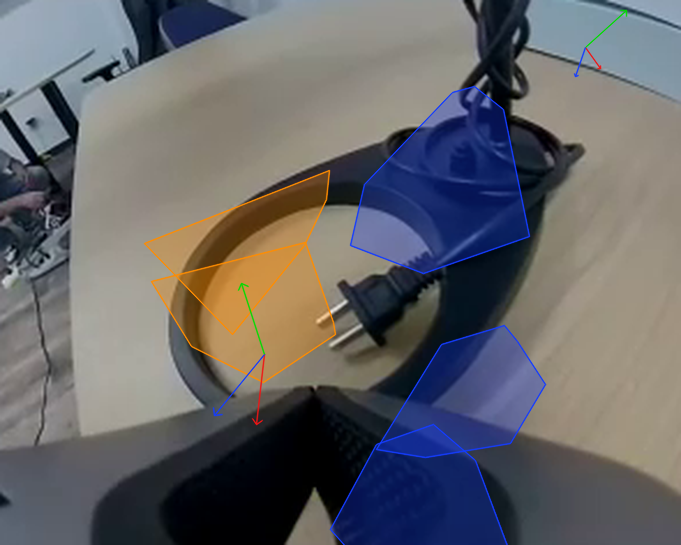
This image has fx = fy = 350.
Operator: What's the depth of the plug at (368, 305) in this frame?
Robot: 0.139m.
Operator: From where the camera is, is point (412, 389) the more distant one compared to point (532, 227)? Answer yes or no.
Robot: No.
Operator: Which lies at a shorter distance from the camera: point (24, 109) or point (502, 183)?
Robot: Point (502, 183).
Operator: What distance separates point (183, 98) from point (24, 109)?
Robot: 3.119m.
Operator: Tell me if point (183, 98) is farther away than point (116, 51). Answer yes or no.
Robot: No.
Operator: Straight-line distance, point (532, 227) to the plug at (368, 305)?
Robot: 0.084m.
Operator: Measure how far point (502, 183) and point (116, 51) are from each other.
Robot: 3.371m.
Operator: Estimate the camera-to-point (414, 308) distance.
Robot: 0.153m.
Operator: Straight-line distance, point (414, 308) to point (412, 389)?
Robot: 0.041m.
